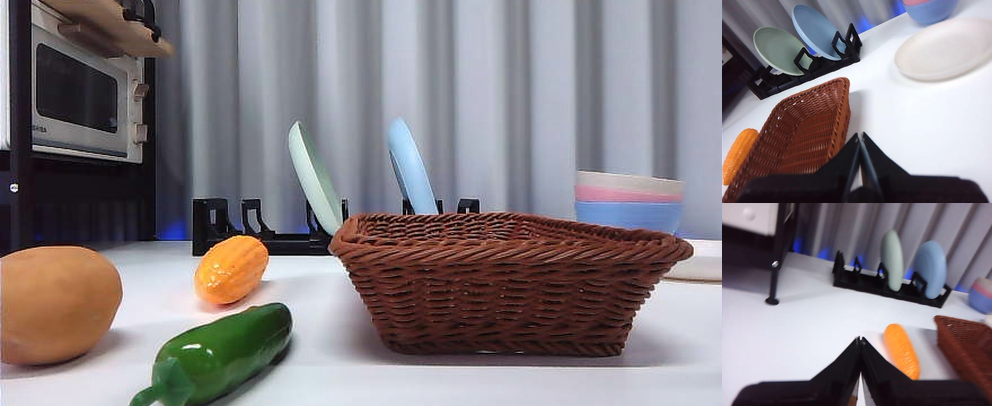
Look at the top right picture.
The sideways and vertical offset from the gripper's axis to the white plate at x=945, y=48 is 19.0 cm to the right and 2.8 cm up.
